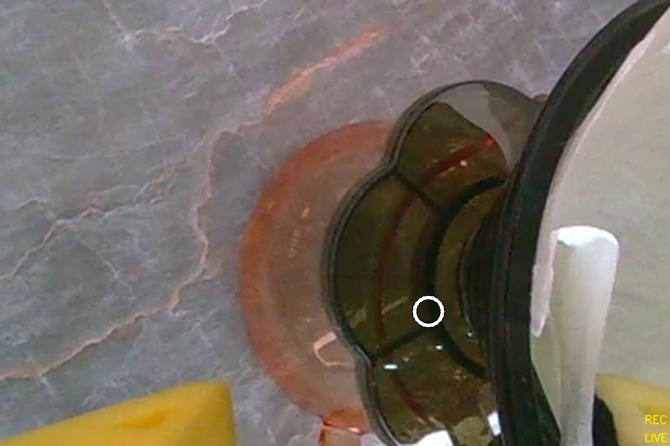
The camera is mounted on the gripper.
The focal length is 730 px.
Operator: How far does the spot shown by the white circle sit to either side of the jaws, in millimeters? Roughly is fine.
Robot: right by 6 mm
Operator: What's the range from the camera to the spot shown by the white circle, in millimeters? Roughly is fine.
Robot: 164 mm
